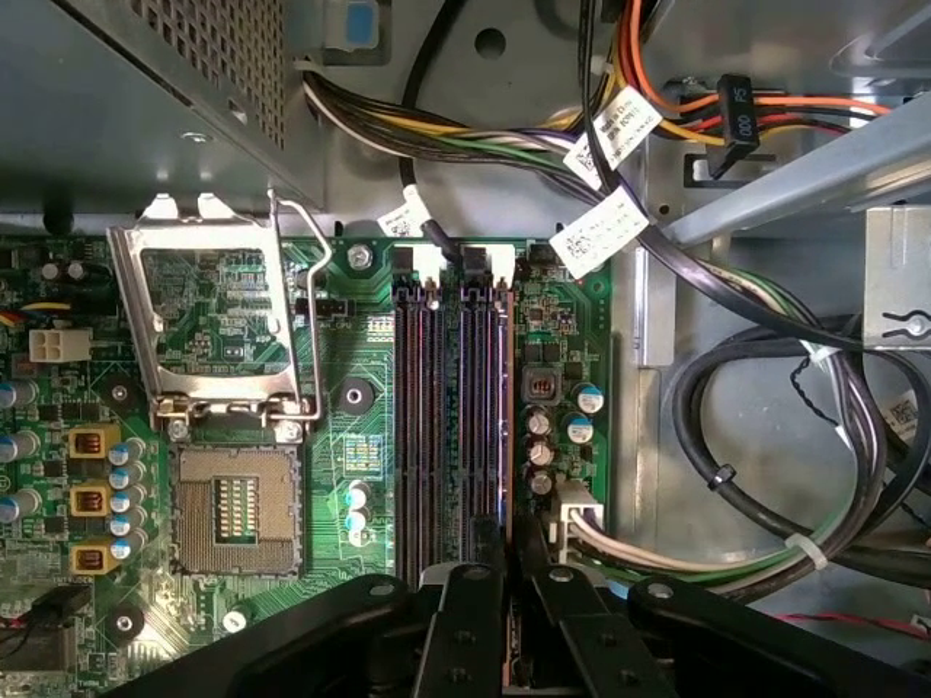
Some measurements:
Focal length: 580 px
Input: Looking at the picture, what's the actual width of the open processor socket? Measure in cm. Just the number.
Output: 4.0
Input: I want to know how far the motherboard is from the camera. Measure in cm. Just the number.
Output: 18.2
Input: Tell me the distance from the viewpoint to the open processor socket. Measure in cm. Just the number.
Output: 18.2
